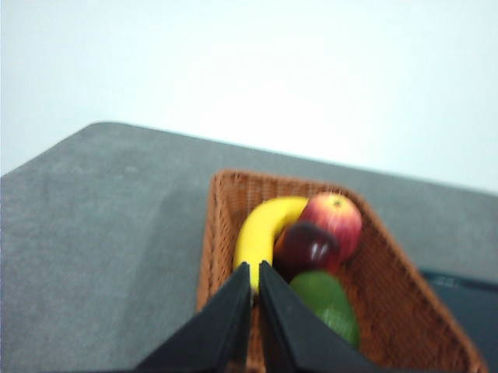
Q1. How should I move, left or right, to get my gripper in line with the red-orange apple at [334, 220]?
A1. right

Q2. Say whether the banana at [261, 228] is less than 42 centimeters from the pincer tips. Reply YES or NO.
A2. YES

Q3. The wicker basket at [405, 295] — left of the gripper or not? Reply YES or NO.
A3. NO

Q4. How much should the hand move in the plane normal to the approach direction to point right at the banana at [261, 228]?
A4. right 0.5 centimeters, down 9.4 centimeters

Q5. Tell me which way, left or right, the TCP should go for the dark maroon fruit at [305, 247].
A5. right

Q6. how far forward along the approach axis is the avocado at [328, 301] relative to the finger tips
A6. 10.4 centimeters

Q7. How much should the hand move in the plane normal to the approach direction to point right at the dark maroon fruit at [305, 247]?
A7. right 4.5 centimeters, down 9.3 centimeters

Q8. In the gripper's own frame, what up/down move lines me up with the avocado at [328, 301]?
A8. down 9.6 centimeters

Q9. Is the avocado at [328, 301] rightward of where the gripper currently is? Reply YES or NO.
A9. YES

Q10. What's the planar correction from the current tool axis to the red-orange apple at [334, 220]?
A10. right 8.1 centimeters, down 8.8 centimeters

